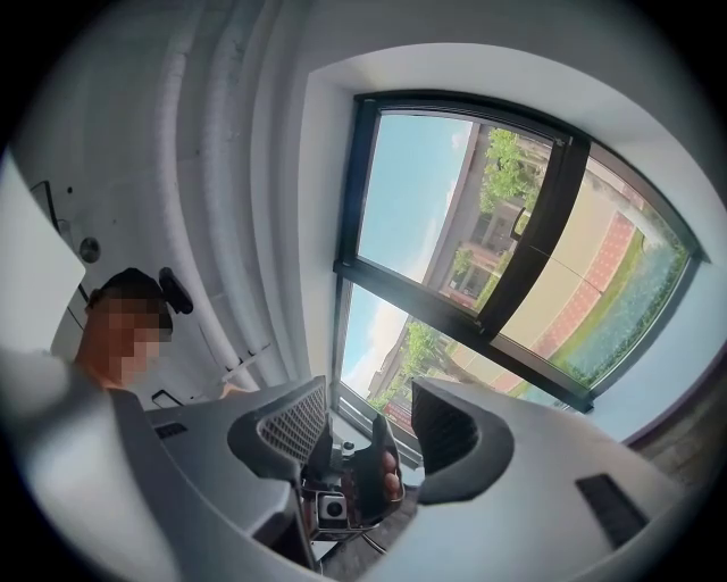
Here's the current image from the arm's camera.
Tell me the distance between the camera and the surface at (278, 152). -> It's about 51.6cm away.
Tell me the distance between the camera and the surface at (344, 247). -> It's about 82.6cm away.
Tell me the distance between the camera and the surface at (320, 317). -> It's about 100.6cm away.
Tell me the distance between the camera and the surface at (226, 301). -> It's about 65.5cm away.
